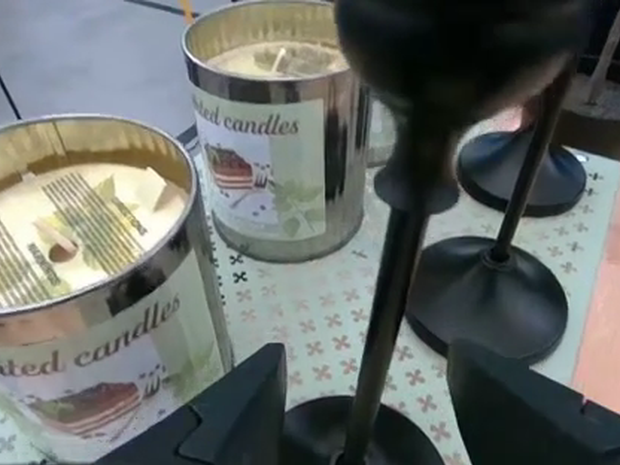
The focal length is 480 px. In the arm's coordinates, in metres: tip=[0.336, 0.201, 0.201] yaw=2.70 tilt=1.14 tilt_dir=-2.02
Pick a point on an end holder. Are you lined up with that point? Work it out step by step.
End holder: pixel (382, 298)
Going straight down, the gripper lands at: (351, 448)
Gap right in the picture ≈ 0.001 m
Gap up in the picture ≈ -0.007 m (measured in the arm's xy plane; from this camera angle, the point appears above the landing spot)
Picture right, in the arm's axes = (cos(yaw), sin(yaw)) = (cos(2.70), sin(2.70)) = (-0.904, 0.427)
Picture up, in the arm's axes = (-sin(yaw), cos(yaw)) = (-0.427, -0.904)
Move = gap right × picture right + gap up × picture up = 0.001 × (-0.904, 0.427) + (-0.007) × (-0.427, -0.904) = (0.002, 0.007) m
Goal = tip + move = (0.336, 0.201) + (0.002, 0.007) = (0.338, 0.208) m
Length of the move = √(0.002² + 0.007²) = 0.007 m
Lined up (within 0.02 m)? 0.007 < 0.02, so yes
